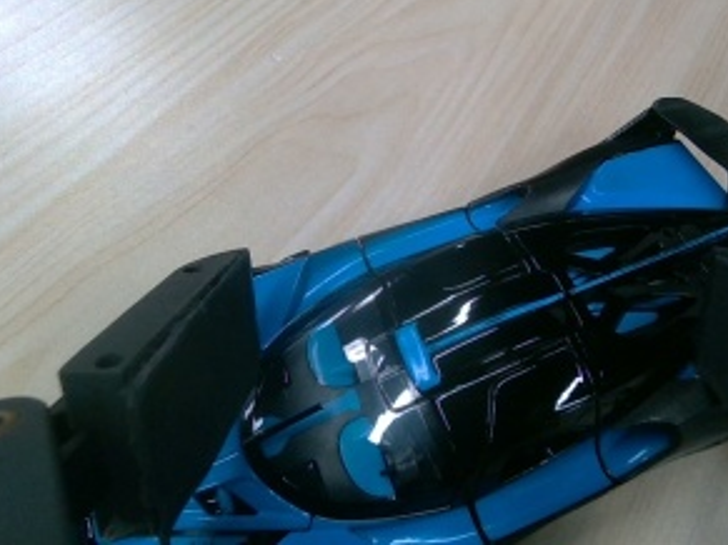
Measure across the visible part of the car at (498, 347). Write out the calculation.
Physical size ≈ 6.3 cm
Endpoints: (443, 213), (566, 511)
Size in the image = √((566 - 443)² + (511 - 213)²) = 322 px
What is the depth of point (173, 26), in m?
0.182
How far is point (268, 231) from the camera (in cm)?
14.4
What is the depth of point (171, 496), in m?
0.065
